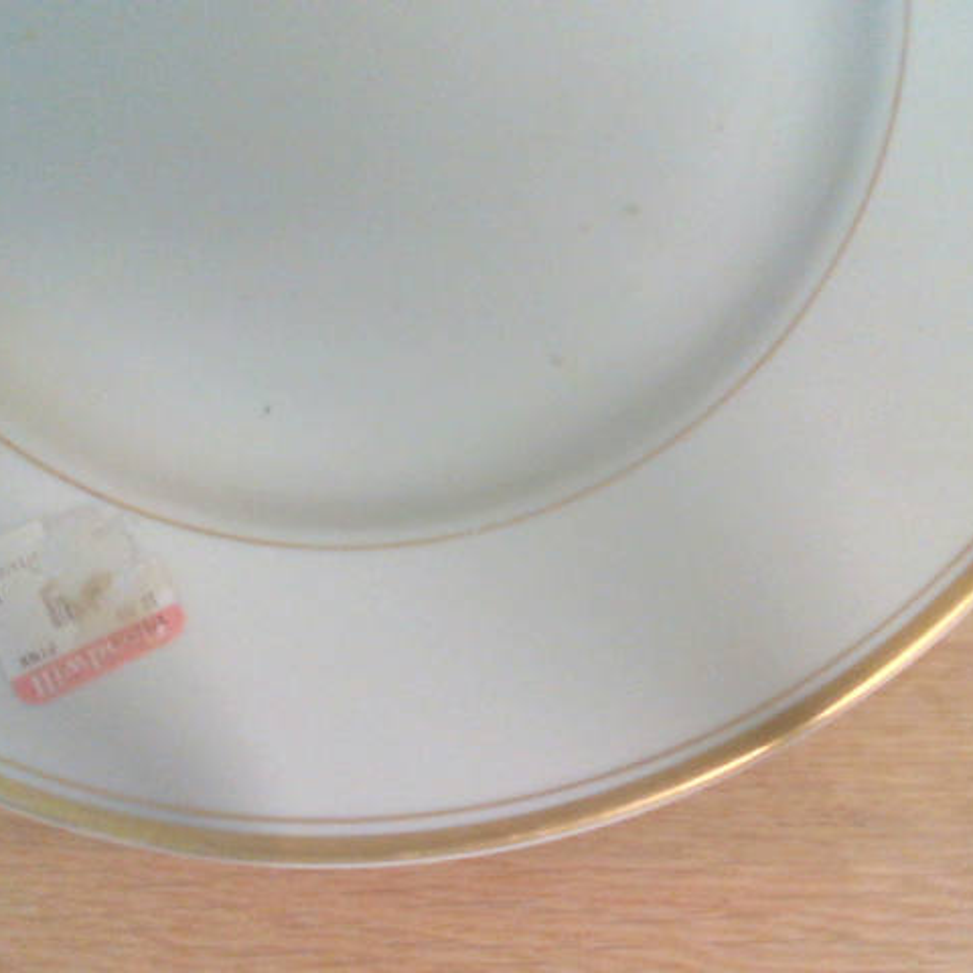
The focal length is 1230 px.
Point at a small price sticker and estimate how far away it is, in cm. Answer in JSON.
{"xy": [76, 605], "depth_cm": 18.0}
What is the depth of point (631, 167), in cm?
19.5
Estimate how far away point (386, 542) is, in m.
0.186
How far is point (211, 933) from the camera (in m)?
0.186
